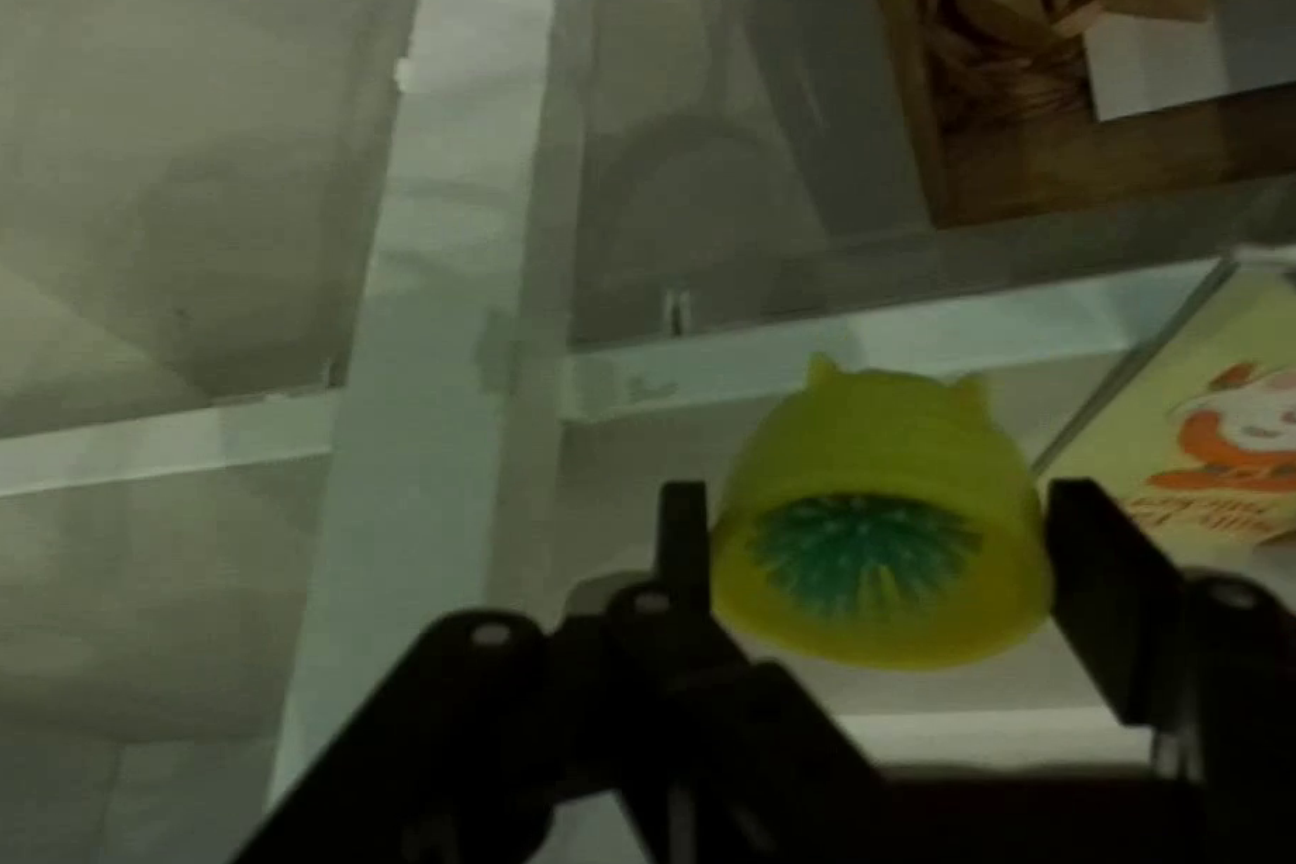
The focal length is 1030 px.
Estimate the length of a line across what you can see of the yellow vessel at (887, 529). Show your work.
Actual size ≈ 5.2 cm
Opposite edges: (867, 666), (910, 374)
Size in the image = √((910 - 867)² + (666 - 374)²) = 295 px
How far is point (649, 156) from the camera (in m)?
0.60
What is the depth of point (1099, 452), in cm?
25.4
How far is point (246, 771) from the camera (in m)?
0.70
